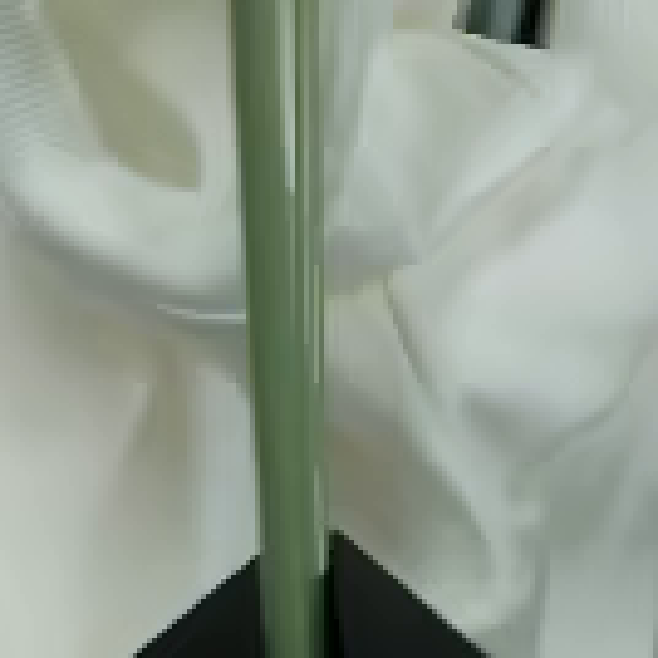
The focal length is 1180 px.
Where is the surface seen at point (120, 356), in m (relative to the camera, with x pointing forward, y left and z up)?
(0.314, 0.056, -0.007)

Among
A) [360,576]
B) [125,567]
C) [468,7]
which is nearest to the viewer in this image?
[360,576]

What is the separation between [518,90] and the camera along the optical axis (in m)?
0.35

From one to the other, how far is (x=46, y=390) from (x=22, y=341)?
1.5 centimetres

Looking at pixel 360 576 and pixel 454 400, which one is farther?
pixel 454 400

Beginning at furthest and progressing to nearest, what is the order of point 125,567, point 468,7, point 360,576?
1. point 468,7
2. point 125,567
3. point 360,576

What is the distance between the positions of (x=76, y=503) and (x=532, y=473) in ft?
0.41

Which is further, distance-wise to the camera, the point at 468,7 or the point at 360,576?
the point at 468,7

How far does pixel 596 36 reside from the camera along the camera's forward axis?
0.42 m

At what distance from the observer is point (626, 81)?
1.355 ft

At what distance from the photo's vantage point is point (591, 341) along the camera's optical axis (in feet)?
1.10

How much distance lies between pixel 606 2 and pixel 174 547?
0.830ft

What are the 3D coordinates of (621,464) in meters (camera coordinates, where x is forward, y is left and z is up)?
(0.351, -0.086, -0.040)

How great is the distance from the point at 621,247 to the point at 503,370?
0.06 m

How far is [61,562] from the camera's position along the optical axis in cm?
28.8

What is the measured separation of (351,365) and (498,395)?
4.1 cm

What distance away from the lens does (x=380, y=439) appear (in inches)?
12.06

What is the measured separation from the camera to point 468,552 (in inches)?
11.75

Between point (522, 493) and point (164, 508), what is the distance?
0.315 ft

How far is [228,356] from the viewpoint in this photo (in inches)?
12.75

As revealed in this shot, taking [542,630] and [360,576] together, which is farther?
[542,630]

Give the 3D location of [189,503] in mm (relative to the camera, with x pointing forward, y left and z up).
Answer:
(302, 36, -45)

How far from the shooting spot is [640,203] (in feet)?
1.16
